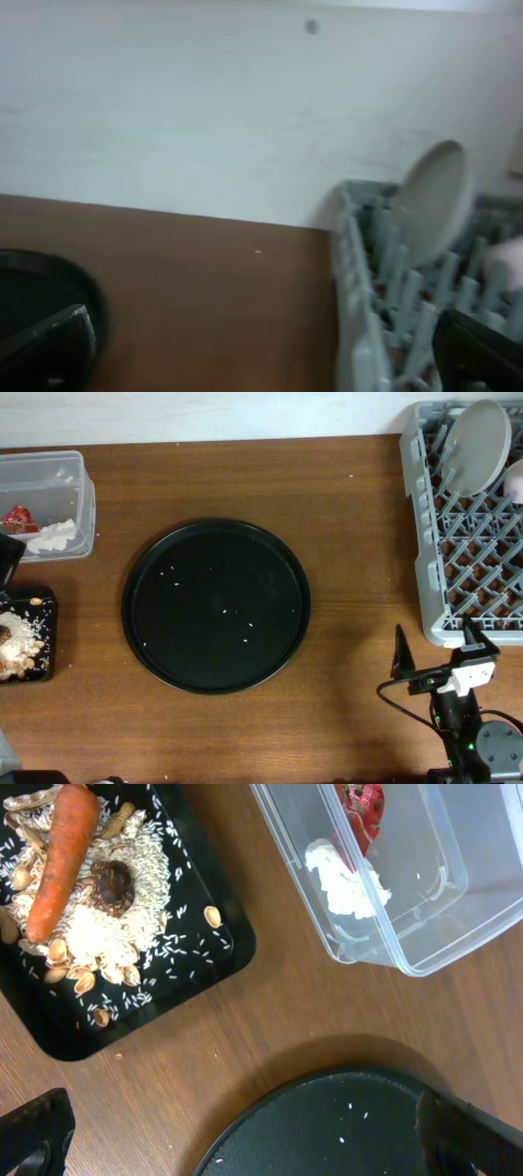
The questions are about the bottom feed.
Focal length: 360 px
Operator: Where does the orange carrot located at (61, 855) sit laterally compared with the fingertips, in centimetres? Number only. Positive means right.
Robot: -14
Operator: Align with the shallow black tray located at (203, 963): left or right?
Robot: left
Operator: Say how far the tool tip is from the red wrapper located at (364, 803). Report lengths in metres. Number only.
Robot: 0.33
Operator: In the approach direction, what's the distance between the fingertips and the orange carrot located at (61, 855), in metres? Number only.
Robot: 0.20
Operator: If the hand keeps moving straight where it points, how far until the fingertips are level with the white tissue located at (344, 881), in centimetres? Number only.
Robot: 27
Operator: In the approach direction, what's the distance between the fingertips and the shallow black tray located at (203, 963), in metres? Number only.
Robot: 0.23
